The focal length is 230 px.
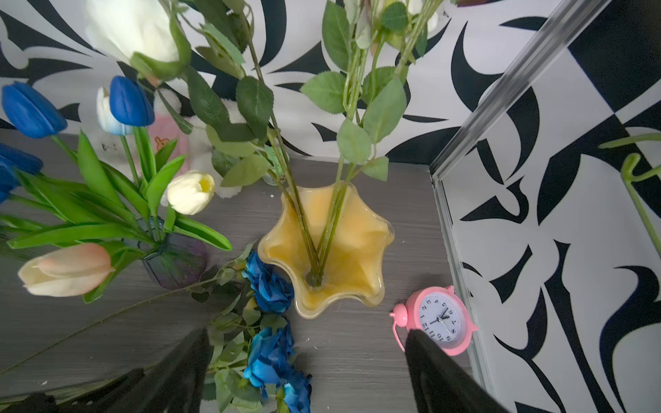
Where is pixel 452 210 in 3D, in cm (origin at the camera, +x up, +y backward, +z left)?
(-0.4, -59.1, -34.5)

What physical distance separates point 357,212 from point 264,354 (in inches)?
7.98

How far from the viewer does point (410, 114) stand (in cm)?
49.5

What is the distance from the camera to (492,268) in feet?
1.55

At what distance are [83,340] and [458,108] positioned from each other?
31.48 inches

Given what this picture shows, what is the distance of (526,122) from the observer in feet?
1.37

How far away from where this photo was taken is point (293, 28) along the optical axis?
0.37 meters

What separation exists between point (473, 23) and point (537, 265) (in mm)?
379

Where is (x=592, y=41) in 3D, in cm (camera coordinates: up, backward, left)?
(22.2, -32.9, -39.1)

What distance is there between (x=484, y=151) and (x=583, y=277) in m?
0.27

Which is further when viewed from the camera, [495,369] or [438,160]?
[438,160]

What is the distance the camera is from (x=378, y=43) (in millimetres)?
190

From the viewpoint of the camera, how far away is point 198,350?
0.278 feet

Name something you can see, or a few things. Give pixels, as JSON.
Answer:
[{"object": "yellow vase", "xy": [343, 250]}]

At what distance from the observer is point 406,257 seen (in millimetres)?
489

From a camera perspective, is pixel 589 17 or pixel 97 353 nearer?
pixel 589 17

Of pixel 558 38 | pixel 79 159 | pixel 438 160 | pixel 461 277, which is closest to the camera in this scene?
pixel 79 159

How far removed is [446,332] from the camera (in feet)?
1.33
